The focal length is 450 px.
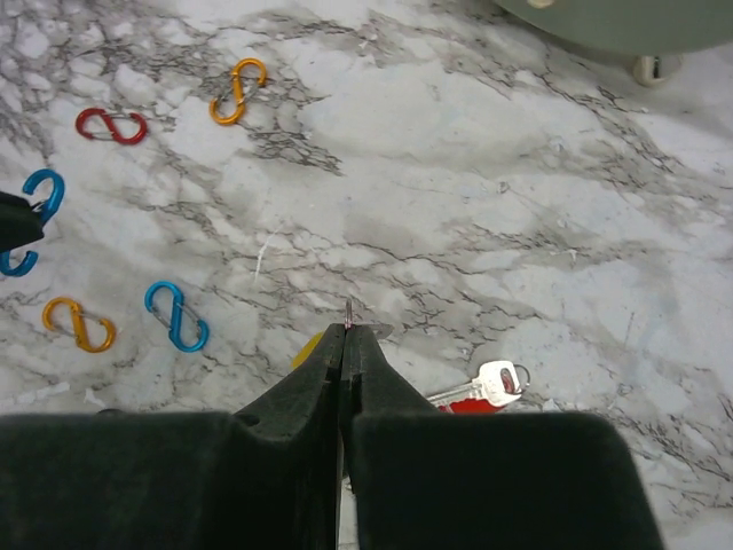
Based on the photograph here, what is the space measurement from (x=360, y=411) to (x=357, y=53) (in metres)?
0.290

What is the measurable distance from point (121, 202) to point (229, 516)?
31.9 cm

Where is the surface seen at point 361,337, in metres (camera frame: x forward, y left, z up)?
(0.127, 0.002, -0.017)

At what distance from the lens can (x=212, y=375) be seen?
0.274 meters

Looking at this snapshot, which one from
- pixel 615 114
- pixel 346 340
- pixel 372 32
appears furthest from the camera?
pixel 372 32

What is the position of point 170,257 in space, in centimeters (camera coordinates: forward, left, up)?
(29.1, 12.9, 1.3)

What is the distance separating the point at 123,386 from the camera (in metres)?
0.277

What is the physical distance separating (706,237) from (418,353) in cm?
18.5

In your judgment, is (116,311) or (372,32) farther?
(372,32)

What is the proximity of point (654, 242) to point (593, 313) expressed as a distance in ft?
0.190

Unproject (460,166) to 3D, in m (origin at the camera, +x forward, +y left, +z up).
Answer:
(0.286, -0.059, 0.070)

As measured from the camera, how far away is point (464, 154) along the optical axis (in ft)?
0.943

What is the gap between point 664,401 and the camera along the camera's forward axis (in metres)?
0.250

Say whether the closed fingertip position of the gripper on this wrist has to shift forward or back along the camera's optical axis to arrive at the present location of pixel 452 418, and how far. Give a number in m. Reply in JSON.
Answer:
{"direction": "back", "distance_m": 0.115}

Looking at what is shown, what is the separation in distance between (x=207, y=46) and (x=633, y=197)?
30.3 cm

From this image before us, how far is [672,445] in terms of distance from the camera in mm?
246

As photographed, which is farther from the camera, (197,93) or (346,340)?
(197,93)

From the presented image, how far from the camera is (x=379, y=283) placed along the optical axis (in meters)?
0.276

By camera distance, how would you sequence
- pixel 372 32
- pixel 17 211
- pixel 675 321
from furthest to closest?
pixel 372 32 > pixel 675 321 > pixel 17 211

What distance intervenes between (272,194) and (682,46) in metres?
0.245

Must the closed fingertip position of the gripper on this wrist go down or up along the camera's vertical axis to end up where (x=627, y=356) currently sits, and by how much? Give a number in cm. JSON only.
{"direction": "down", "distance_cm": 2.7}

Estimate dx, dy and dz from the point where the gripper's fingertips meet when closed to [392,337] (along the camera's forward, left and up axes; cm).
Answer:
(12.0, -2.1, -1.8)

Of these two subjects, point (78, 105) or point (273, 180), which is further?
point (78, 105)

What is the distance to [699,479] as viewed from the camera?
241 millimetres

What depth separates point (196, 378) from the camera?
27.4 centimetres

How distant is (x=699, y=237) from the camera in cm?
26.6

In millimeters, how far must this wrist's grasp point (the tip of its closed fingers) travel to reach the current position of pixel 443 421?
116
